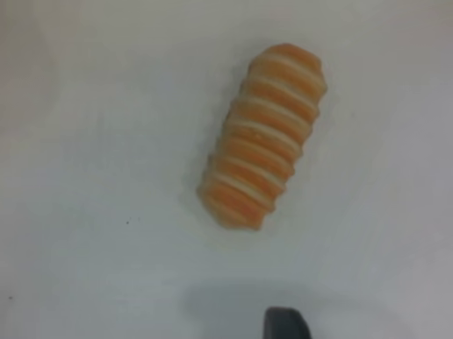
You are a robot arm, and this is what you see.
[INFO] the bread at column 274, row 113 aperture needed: 60 millimetres
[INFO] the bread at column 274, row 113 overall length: 145 millimetres
